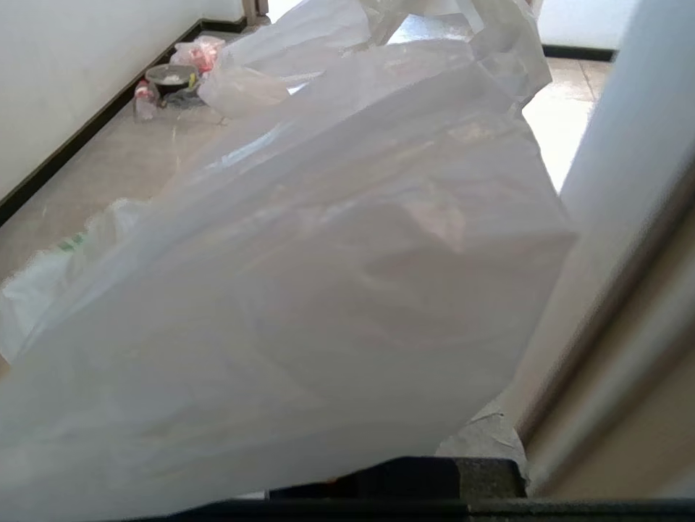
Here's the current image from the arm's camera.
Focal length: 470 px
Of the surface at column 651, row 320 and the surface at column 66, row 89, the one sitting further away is the surface at column 66, row 89.
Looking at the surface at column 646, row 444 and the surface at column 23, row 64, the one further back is the surface at column 23, row 64.
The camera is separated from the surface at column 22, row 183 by one hundred seventeen centimetres.
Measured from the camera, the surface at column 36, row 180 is one hundred twenty-two centimetres away.
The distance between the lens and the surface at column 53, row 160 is one hundred twenty-seven centimetres.
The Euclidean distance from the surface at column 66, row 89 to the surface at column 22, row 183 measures thirty-one centimetres.
